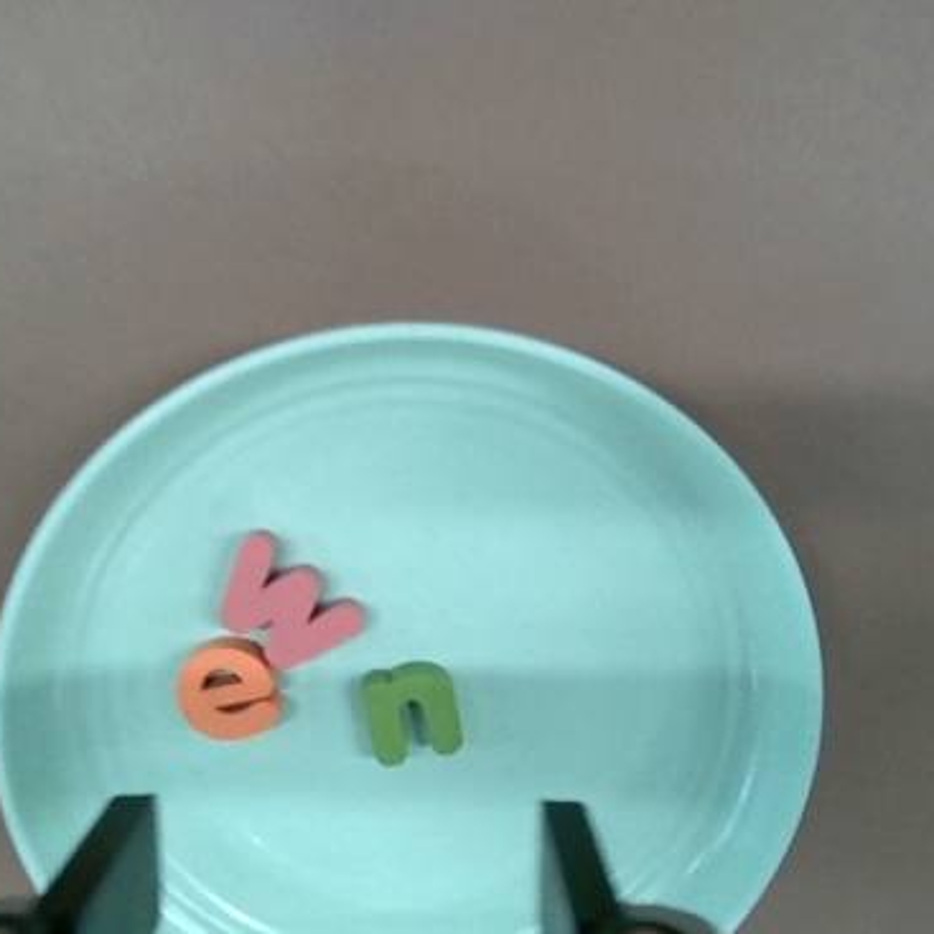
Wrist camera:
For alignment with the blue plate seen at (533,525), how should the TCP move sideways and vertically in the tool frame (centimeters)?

4.0 cm to the right, 4.1 cm up

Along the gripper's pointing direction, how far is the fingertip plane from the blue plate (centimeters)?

roughly 8.5 cm

